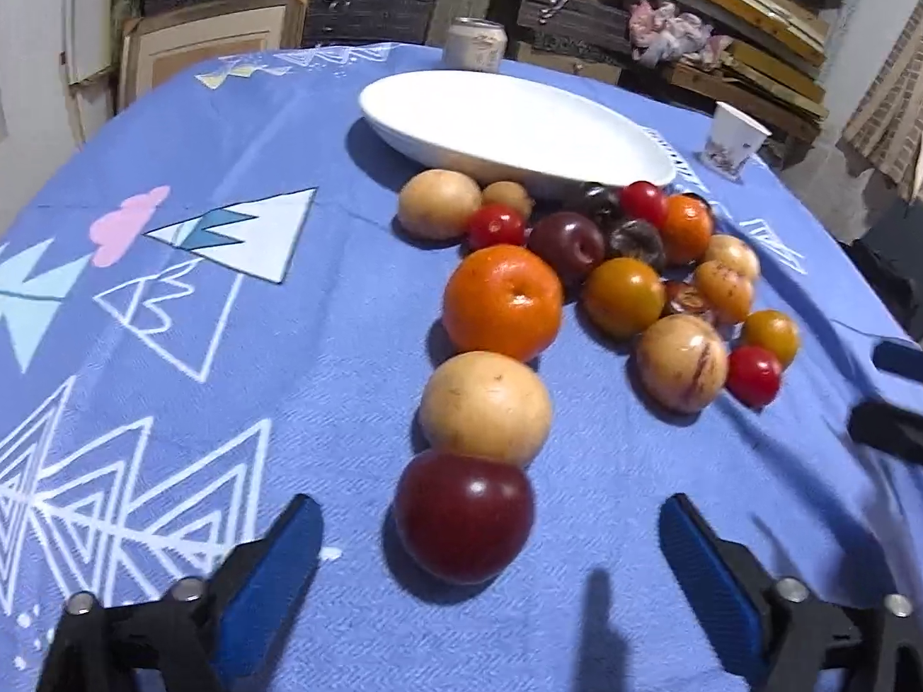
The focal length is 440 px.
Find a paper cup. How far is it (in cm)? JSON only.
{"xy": [732, 139], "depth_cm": 38.5}
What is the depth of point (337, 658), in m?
0.102
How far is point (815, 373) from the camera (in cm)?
22.9
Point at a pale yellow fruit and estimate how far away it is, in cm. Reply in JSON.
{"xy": [486, 407], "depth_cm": 13.3}
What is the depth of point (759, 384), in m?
0.183
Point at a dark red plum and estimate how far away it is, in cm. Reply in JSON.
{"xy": [463, 517], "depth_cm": 10.4}
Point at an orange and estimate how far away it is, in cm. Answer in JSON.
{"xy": [502, 301], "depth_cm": 15.3}
